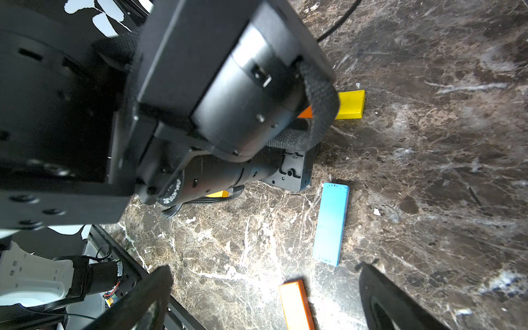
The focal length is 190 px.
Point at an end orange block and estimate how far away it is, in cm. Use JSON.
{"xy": [297, 314], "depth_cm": 21.6}
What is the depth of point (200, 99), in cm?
7.6
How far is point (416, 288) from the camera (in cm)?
17.7
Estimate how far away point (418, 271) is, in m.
0.178
